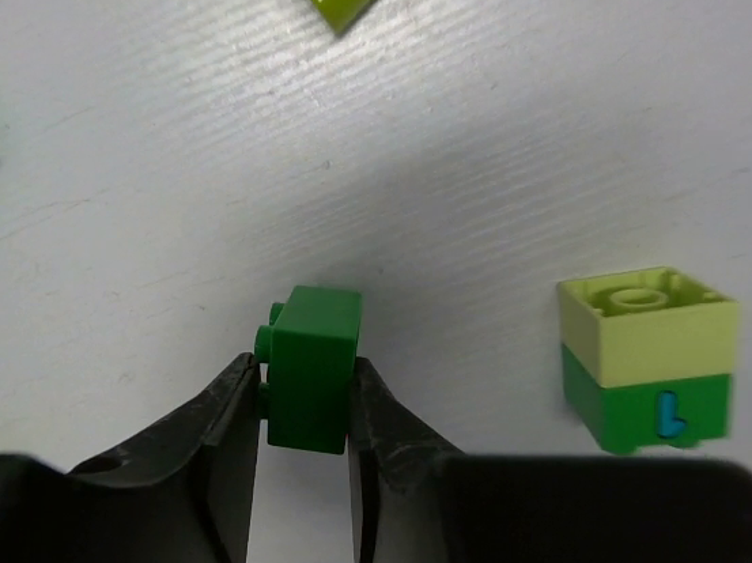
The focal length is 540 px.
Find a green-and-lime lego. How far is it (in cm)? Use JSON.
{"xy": [647, 362], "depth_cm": 13.1}
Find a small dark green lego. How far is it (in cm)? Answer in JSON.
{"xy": [312, 369], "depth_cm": 12.4}
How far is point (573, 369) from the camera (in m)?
0.155
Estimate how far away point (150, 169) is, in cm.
15.7
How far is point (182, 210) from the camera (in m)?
0.160
